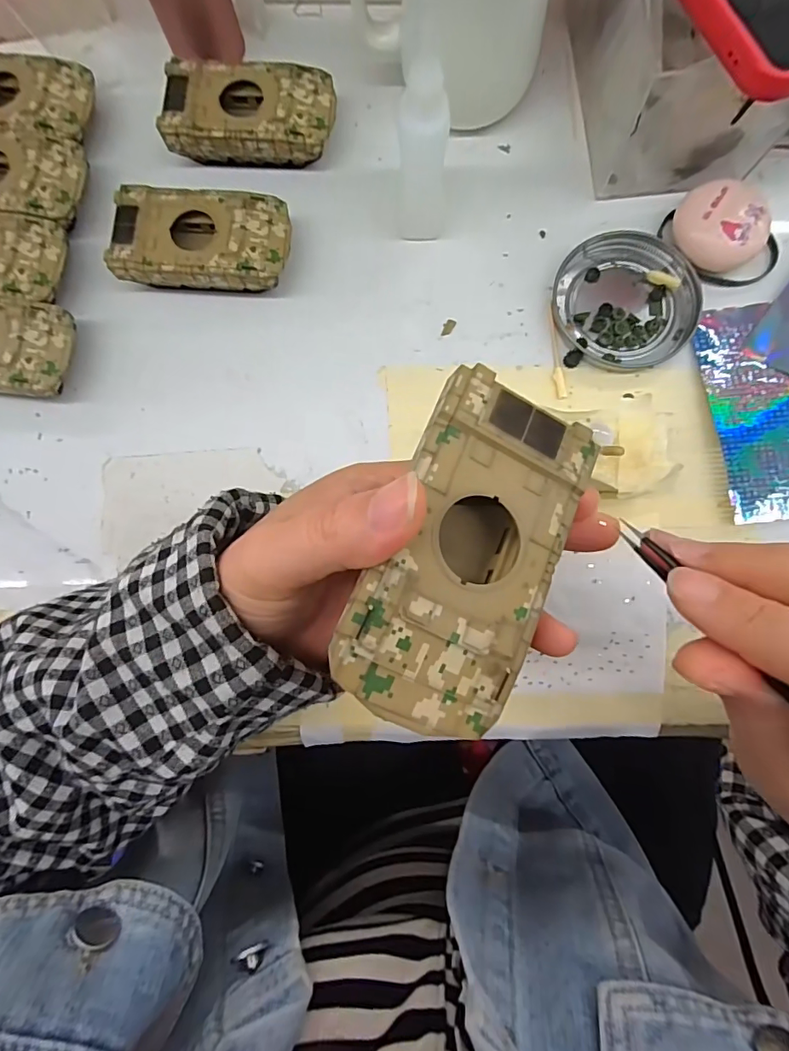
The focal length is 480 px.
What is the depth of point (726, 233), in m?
0.255
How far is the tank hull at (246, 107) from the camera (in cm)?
28.5
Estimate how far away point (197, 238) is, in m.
0.261
